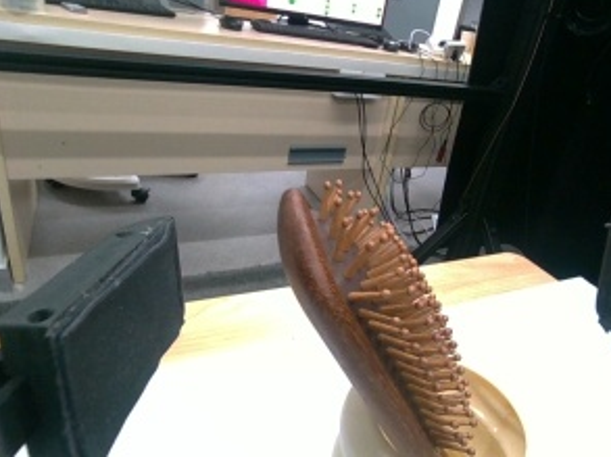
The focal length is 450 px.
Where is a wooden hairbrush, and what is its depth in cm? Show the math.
Position in the image: (368, 303)
Edges: (333, 352), (430, 291)
Size in the image = sqrt((430 - 333)**2 + (352 - 291)**2) = 115 px
Physical size ~ 4.0 cm
Depth = focal length * physical size / size in the image = 450 * 4.0 / 115 = 15.7 cm
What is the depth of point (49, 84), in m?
1.119
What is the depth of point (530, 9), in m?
1.267
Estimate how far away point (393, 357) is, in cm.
15.2
